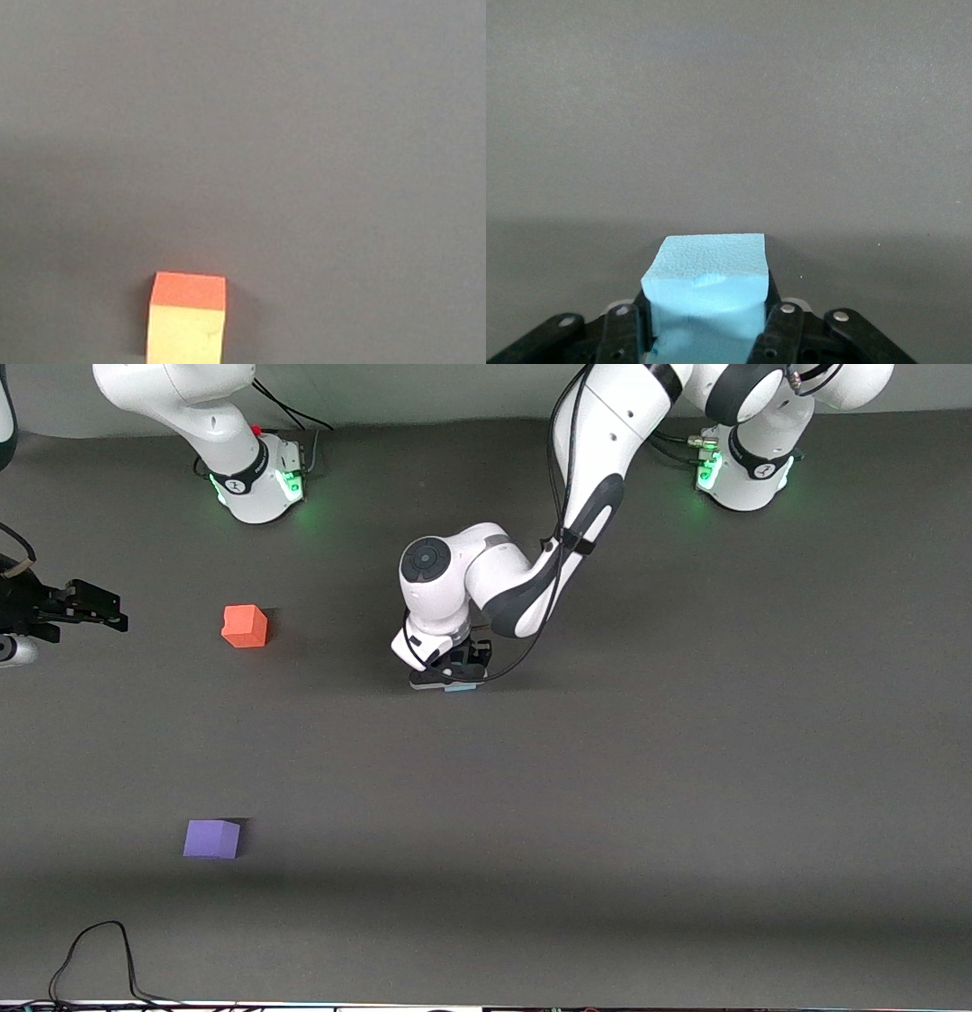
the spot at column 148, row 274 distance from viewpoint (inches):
22.9
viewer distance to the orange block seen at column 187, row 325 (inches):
20.8
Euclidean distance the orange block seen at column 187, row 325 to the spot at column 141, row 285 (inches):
2.9
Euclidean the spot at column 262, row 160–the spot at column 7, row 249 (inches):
9.3
